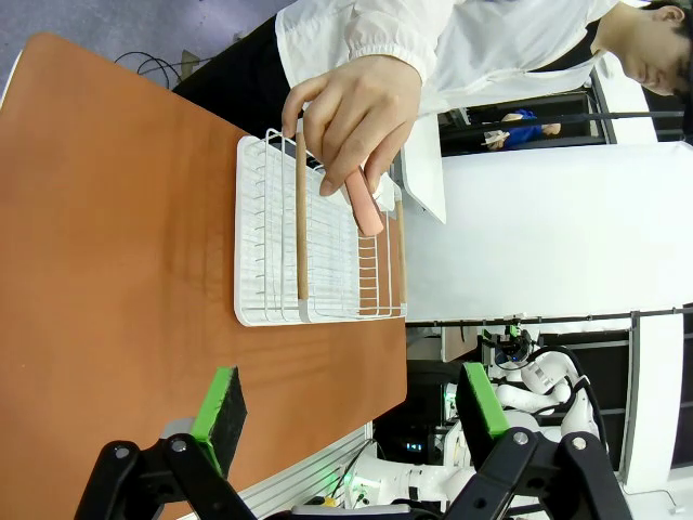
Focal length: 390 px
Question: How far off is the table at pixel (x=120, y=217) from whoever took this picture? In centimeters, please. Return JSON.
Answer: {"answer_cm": 41.3}

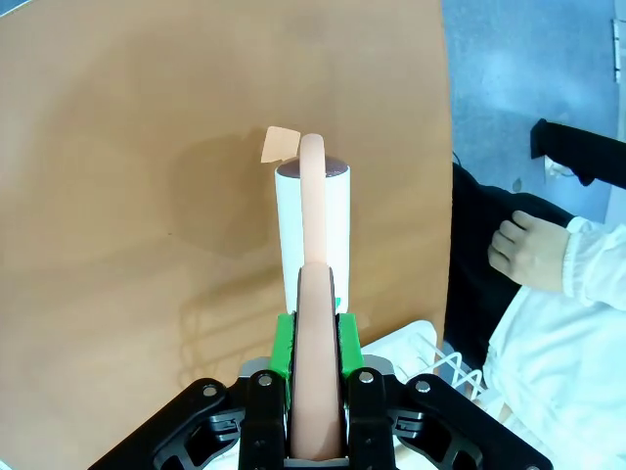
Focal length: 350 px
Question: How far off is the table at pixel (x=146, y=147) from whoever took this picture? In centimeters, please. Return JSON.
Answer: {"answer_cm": 21.0}

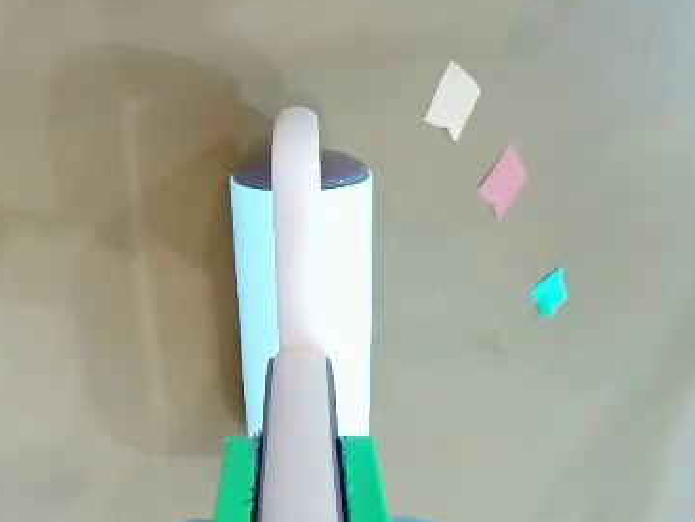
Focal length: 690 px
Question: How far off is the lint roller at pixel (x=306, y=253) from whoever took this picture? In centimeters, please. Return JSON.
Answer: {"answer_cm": 15.3}

